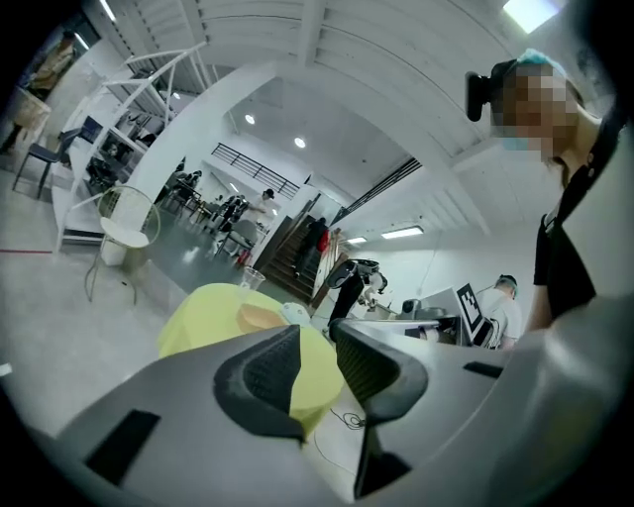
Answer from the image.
**Question:** Which is nearer to us in this shot, pixel 367,177 or pixel 204,314?
**Answer:** pixel 204,314

**Question:** Estimate the camera's range to pixel 255,229.
**Answer:** 7.3 ft

**Question:** Compute the depth of pixel 337,168 in camera coordinates.
**Answer:** 20.2 ft

**Question:** I'd like the distance from the camera to pixel 256,320.
**Answer:** 1.6 ft

**Question:** Depth estimate for pixel 226,317, please.
**Answer:** 1.3 ft

